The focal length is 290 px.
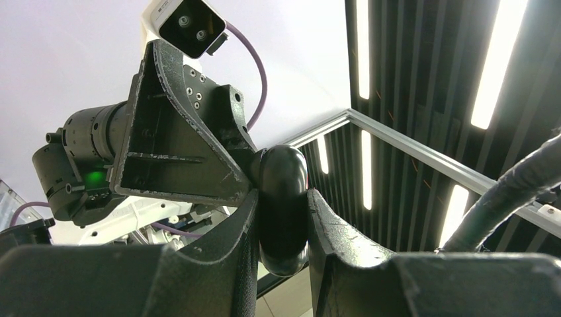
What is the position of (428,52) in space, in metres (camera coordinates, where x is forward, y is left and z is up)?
(1.968, -0.993, 0.737)

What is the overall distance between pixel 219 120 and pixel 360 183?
362.5 centimetres

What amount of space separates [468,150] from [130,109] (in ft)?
7.57

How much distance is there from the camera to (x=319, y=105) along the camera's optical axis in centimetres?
93.6

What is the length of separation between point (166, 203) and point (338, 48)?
0.67 m

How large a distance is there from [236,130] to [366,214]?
154.49 inches

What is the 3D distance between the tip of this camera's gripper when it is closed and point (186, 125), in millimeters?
77

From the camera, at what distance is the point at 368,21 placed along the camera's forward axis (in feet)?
7.55

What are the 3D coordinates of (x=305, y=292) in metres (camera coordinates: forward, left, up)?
(4.257, -0.301, -2.000)

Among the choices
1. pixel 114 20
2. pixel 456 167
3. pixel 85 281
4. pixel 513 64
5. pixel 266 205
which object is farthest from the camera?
pixel 513 64

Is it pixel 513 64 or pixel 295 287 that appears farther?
pixel 295 287

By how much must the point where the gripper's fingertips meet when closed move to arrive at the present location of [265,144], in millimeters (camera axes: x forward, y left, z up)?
(753, 61, 62)

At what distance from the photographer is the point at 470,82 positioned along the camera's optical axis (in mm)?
1785

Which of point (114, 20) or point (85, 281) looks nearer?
point (85, 281)

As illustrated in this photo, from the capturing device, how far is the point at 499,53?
143.0cm

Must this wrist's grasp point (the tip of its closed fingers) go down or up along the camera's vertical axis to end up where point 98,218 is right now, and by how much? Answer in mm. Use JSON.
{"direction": "down", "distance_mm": 40}

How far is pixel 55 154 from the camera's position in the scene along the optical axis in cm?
27.2

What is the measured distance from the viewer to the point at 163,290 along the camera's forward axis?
0.03m

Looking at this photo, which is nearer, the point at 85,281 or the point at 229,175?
the point at 85,281

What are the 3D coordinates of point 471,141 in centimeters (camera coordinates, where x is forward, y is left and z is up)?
(197.1, -129.4, 11.8)

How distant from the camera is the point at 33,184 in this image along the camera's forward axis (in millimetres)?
642

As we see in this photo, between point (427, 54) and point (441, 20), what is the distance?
26.6 cm

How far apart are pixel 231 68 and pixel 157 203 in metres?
0.41

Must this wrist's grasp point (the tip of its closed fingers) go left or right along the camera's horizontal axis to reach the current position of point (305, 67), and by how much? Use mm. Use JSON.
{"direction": "right", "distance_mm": 61}

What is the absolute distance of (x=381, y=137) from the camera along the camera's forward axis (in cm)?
93.8

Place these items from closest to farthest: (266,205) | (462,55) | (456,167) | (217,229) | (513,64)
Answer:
(217,229) < (266,205) < (456,167) < (513,64) < (462,55)

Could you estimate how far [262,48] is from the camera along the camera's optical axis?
0.74 meters
